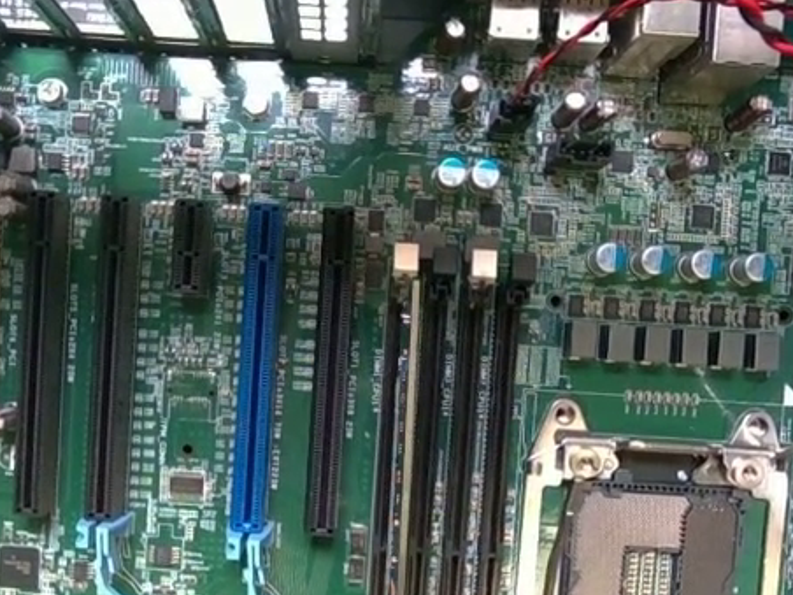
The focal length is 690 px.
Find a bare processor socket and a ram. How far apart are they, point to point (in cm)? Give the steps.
Bare processor socket: at (655, 569), depth ≈ 19.9 cm
Ram: at (407, 446), depth ≈ 19.6 cm
Offset in the image plane ≈ 8.1 cm
Depth offset = 19.9 − 19.6 = 0.3 cm
Straight-line distance = √(offset in the image plane² + depth offset²) = √(8.1² + 0.3²) = 8.1 cm
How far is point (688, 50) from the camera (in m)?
0.17
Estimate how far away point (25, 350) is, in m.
0.19
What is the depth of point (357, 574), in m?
0.20
